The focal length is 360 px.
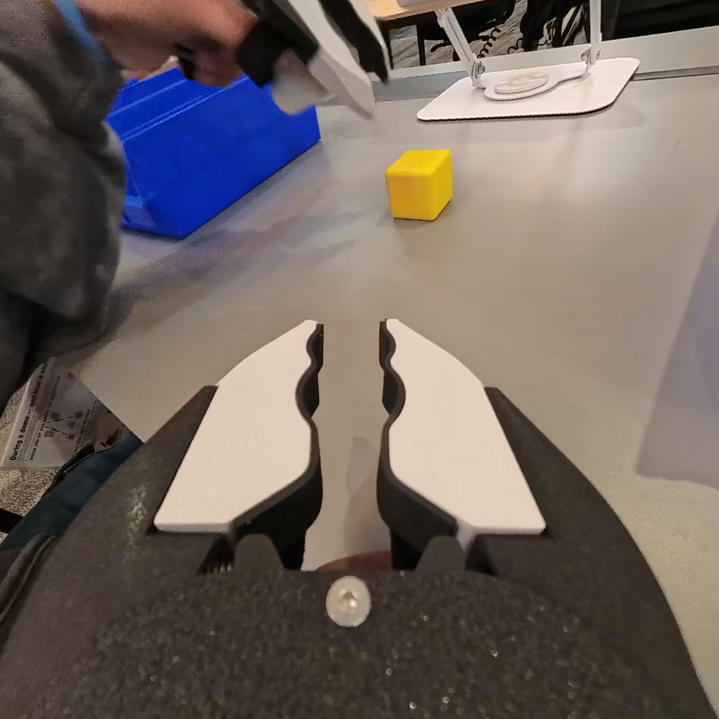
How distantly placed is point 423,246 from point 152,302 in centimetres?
24.4

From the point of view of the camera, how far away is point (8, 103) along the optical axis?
0.208 m

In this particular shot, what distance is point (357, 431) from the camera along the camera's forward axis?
188 mm

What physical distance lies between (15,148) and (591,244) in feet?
1.221

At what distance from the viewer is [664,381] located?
6.64 inches

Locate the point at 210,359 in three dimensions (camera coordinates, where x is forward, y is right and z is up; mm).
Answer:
(251, -105, 0)

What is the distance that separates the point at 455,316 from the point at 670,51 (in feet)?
1.641

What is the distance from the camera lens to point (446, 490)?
69 mm

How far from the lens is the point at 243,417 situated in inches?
3.28

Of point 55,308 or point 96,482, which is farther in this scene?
point 96,482

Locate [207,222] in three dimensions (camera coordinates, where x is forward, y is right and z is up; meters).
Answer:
(0.413, -0.177, 0.160)

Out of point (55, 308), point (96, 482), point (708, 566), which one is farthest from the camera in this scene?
point (96, 482)

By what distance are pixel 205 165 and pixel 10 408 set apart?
1.643 meters

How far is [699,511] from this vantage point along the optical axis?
13.4cm

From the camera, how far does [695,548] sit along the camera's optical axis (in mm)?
128

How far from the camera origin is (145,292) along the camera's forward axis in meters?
0.338

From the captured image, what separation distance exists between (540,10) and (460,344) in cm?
246.1

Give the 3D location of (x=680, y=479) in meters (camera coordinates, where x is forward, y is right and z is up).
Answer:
(0.142, 0.123, -0.046)

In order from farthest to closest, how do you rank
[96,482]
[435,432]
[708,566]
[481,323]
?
[96,482] → [481,323] → [708,566] → [435,432]

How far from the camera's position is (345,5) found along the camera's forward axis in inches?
9.17

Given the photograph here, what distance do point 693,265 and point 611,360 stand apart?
9.0 centimetres

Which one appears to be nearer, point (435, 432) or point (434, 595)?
point (434, 595)
